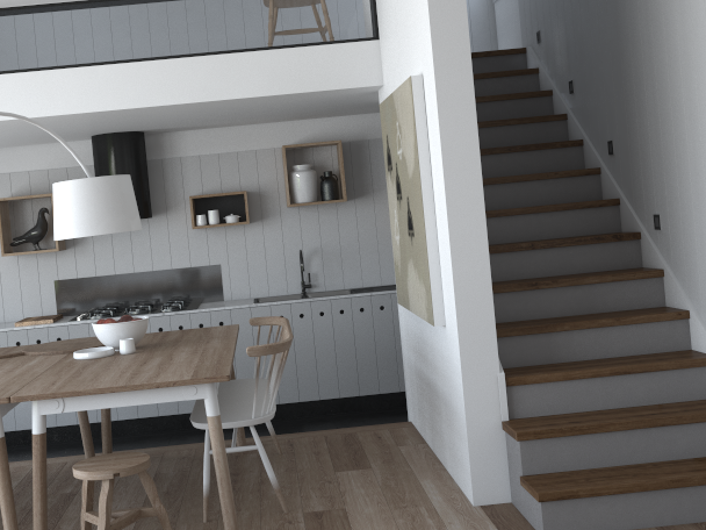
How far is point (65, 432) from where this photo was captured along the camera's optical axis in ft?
25.1

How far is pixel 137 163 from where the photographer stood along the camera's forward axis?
308 inches

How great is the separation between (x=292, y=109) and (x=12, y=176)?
7.98ft

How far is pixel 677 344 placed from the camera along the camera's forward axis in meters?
5.13

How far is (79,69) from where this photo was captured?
245 inches

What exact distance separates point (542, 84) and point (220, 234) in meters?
2.81

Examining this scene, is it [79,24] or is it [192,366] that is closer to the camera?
[192,366]

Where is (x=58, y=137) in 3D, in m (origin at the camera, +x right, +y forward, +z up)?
(-1.47, 5.02, 0.63)

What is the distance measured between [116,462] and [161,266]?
4.08 meters

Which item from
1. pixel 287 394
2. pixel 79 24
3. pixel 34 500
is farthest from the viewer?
pixel 287 394

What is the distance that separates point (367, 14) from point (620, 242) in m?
2.15

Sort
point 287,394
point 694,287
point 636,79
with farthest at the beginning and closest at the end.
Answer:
point 287,394 → point 636,79 → point 694,287

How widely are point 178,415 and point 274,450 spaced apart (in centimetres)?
175

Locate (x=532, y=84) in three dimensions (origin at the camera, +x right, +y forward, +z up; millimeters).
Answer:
(1249, 7233, 1267)

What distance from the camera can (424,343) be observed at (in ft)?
19.0

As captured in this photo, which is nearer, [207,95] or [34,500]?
[34,500]

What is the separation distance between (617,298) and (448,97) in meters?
1.49

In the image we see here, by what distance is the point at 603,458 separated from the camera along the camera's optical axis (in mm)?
4558

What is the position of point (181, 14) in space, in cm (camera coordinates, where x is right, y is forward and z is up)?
(-108, 635, 158)

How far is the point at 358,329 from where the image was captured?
7.81m

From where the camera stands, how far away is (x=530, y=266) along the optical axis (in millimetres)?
5608

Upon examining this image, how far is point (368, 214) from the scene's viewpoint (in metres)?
8.35

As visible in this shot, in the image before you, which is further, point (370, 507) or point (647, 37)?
point (647, 37)
